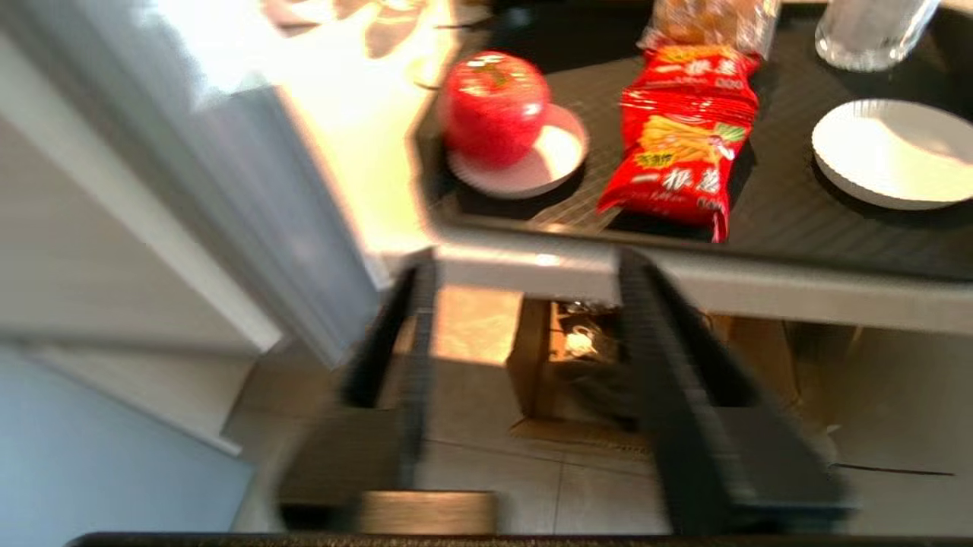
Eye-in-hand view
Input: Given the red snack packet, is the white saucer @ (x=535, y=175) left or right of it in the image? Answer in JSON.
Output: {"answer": "left"}
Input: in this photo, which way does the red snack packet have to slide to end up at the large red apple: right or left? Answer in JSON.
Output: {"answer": "left"}
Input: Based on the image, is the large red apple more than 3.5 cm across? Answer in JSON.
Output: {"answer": true}
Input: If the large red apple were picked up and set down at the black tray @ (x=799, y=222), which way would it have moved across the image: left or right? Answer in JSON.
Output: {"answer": "right"}
